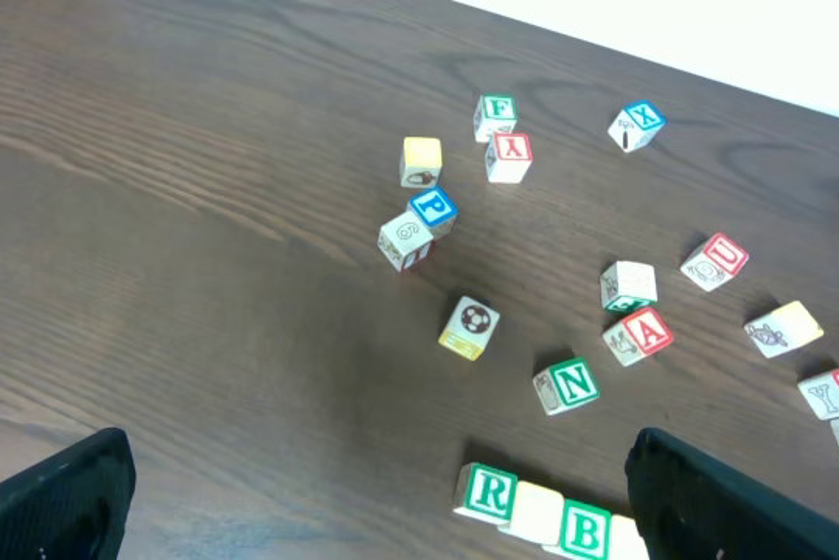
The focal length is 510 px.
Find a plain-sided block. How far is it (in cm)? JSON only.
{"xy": [626, 279], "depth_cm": 38.3}
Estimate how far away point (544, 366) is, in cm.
37.9
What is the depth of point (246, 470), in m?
0.33
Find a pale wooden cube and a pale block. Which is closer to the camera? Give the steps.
Pale wooden cube: at (785, 329), depth ≈ 37.7 cm
Pale block: at (640, 122), depth ≈ 45.7 cm
Depths: 37.7 < 45.7
Closer: pale wooden cube
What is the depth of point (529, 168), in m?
0.46
